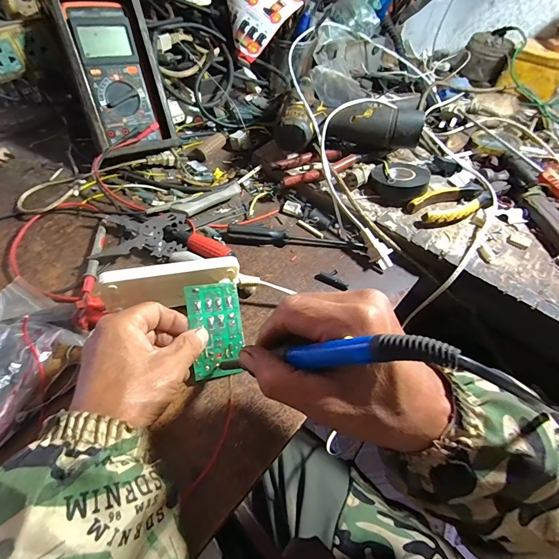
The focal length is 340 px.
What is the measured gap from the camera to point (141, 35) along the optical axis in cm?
44.0

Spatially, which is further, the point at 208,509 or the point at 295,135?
the point at 295,135

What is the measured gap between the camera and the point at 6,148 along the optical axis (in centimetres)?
45.0

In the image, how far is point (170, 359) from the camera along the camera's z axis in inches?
9.89

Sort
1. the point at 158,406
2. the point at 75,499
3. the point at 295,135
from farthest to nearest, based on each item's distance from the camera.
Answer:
the point at 295,135, the point at 158,406, the point at 75,499

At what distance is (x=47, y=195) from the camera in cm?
42.7

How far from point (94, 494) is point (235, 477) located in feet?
0.378

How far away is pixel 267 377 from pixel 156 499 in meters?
0.098

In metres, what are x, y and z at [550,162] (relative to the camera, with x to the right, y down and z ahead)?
(0.432, -0.189, 0.561)

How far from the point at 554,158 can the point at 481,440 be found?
564 mm

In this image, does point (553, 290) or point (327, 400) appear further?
point (553, 290)

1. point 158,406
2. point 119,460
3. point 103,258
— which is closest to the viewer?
point 119,460

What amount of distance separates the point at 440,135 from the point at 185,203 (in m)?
0.441

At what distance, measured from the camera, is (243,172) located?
1.587 feet

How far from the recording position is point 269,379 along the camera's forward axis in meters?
0.200

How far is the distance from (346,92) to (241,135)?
0.613 feet

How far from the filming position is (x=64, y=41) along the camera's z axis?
39.6 cm

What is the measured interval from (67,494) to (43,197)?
38.2cm

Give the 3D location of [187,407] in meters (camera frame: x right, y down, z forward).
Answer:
(-0.080, 0.110, 0.293)

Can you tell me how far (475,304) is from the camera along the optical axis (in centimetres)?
42.7

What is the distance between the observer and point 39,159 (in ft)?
1.520

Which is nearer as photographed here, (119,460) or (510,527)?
(119,460)

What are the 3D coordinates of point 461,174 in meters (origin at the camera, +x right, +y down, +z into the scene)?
(0.268, -0.156, 0.512)
